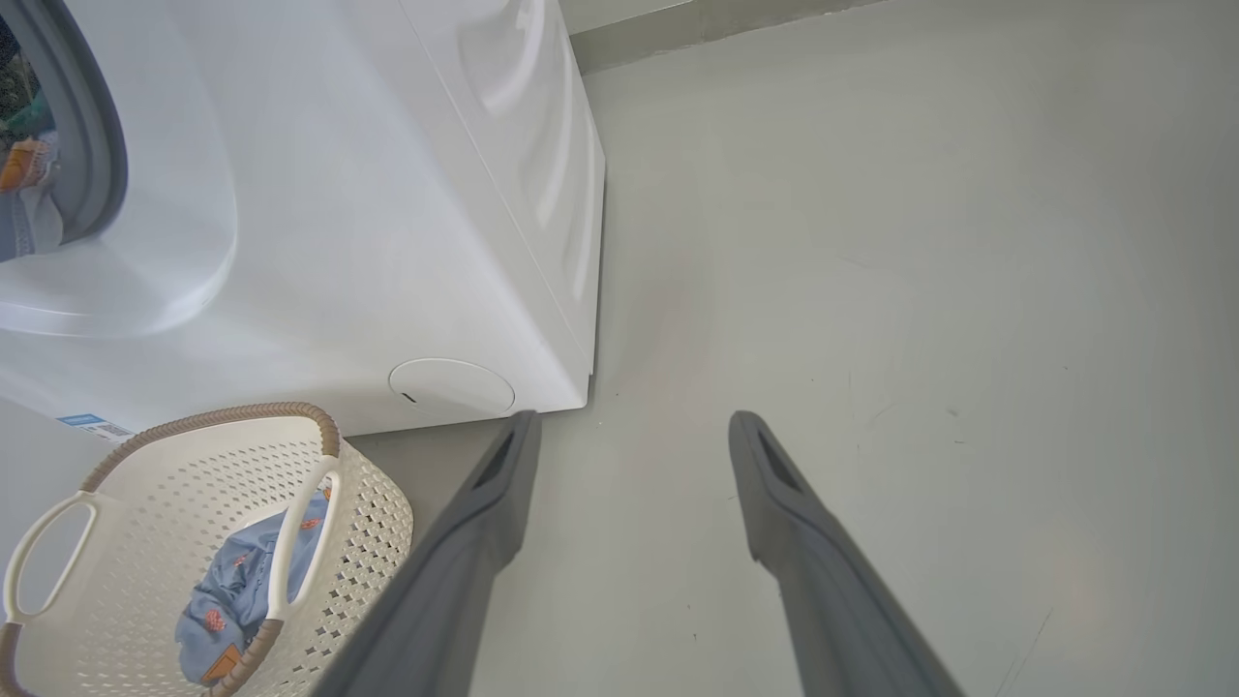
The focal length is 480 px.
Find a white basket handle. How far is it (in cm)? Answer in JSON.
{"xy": [329, 466], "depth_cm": 33.7}
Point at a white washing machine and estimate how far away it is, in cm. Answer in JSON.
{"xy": [329, 195], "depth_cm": 25.6}
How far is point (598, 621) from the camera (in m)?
0.363
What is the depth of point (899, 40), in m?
0.700
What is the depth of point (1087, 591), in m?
0.292
